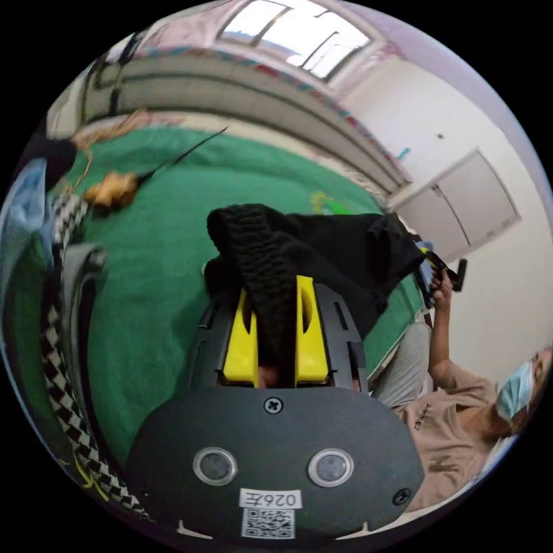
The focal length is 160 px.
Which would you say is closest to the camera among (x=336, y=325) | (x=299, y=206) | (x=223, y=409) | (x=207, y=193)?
(x=223, y=409)

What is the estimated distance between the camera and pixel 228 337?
0.252 feet

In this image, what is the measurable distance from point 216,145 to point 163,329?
0.43m

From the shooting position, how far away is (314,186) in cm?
47.1

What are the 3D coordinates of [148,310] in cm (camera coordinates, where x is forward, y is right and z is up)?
(16.2, -16.3, -3.7)

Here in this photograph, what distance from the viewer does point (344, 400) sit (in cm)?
4.6

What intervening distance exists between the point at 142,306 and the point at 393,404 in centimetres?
70.8

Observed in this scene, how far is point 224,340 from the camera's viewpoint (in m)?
0.07

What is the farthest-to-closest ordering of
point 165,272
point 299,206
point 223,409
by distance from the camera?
point 299,206, point 165,272, point 223,409

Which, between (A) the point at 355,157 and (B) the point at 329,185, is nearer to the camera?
(B) the point at 329,185

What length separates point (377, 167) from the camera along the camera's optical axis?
4.559 feet

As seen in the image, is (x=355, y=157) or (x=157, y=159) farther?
(x=355, y=157)

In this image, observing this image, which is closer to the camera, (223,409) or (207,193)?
(223,409)

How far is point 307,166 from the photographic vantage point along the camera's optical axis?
0.49 metres

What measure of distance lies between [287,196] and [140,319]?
0.39m

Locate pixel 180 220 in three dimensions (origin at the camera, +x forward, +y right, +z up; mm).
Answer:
(221, -159, 98)

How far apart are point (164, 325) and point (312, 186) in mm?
530

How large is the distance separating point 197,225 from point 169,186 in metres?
0.11

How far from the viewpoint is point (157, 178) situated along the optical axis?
22.5cm

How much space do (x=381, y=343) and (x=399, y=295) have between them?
0.875ft

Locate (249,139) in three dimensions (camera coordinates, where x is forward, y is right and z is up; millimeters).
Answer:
(400, -97, 459)

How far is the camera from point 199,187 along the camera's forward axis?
262mm

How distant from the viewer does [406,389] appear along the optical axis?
1.187ft
